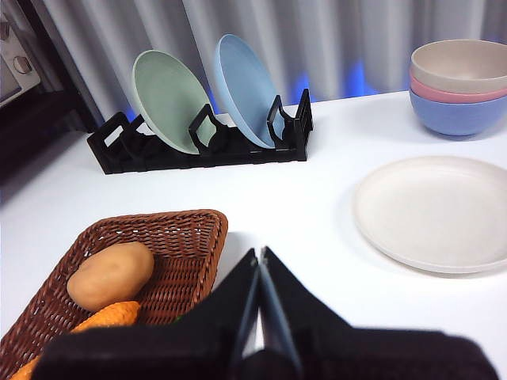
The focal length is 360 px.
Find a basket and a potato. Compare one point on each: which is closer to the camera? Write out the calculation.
Basket: at (185, 241), depth: about 45.4 cm
Potato: at (113, 275), depth: about 37.8 cm
Compare the depths: 37.8 < 45.4
Closer to the camera: potato
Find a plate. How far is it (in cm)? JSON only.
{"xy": [432, 211], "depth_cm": 44.7}
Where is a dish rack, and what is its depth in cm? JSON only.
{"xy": [135, 150], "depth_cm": 70.5}
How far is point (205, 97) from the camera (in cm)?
72.9
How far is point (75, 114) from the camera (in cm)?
90.6
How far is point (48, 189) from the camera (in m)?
0.701
